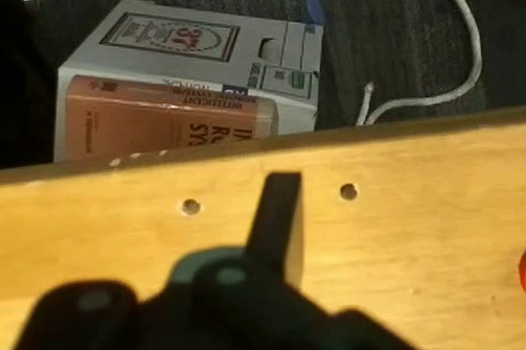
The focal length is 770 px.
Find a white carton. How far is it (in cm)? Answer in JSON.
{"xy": [157, 45], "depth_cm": 111.2}
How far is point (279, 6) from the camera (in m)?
1.300
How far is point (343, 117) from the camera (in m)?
1.382
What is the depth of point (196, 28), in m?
1.202
